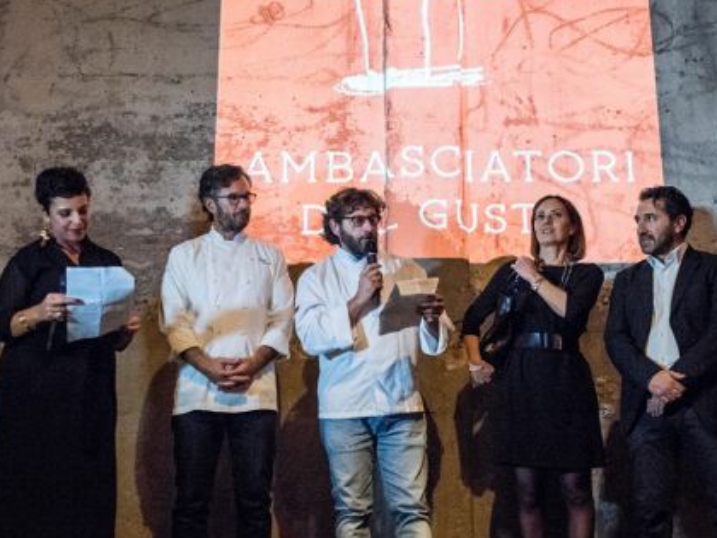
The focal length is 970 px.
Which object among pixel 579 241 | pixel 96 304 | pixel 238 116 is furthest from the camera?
pixel 238 116

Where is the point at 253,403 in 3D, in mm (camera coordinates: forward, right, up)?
(3628, -395, -507)

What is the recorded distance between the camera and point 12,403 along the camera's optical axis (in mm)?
3411

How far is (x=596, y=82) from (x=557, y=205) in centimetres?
129

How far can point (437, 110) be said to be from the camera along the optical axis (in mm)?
4942

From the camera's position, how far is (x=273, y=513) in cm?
442

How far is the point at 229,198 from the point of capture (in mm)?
3793

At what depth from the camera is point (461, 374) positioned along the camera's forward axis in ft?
14.9

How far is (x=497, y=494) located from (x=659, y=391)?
1128 millimetres

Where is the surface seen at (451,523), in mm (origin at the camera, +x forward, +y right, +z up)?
(4336, 419, -1146)

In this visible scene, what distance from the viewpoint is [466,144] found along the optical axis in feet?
16.1

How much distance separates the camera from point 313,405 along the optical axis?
4.54 m

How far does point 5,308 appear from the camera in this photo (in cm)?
345

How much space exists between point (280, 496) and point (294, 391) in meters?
0.48

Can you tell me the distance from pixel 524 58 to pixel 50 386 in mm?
2960

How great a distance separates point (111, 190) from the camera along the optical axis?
4.82 m

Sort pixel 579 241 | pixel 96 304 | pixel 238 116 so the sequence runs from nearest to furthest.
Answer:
1. pixel 96 304
2. pixel 579 241
3. pixel 238 116

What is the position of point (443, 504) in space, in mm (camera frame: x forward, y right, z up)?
(4362, 382, -1067)

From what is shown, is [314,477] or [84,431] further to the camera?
[314,477]

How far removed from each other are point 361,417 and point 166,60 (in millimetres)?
2369

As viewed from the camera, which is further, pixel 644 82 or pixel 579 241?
pixel 644 82

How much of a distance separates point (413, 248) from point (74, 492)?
2063 mm

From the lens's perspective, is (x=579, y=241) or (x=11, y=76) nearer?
(x=579, y=241)
